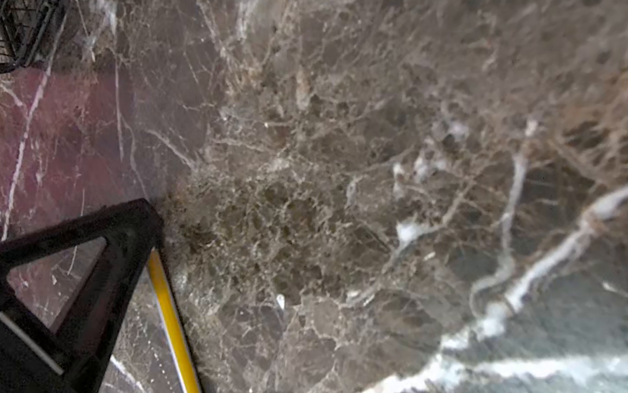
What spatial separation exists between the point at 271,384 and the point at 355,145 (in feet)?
0.342

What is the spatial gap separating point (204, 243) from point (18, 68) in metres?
0.189

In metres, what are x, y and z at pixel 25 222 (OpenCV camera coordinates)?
(-0.190, 0.015, 0.357)

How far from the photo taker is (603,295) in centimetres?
10.3

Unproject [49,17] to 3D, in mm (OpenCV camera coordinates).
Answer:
(-133, -87, 266)

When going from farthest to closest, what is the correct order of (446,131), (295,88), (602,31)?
1. (295,88)
2. (446,131)
3. (602,31)

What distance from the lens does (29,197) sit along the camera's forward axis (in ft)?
1.128

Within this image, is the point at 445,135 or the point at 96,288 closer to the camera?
the point at 445,135

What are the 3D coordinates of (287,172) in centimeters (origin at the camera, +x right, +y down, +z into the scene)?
(-0.8, -0.8, 17.0)

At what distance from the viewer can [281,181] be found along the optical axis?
0.567 feet

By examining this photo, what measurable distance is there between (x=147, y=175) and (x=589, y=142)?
0.637 ft

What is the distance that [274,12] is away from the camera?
0.523ft

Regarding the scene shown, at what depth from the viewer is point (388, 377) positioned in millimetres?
154

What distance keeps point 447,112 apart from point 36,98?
0.269 metres

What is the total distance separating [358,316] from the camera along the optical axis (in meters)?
0.158

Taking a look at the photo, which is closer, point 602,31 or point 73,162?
point 602,31

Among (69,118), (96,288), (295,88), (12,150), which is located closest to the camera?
(295,88)

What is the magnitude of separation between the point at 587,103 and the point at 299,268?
11.1 cm

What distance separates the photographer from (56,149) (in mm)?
299

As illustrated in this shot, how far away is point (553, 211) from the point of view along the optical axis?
4.21 inches

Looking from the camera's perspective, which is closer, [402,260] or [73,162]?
[402,260]

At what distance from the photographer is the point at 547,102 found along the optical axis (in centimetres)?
10.3

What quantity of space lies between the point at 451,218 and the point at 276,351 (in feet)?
0.320
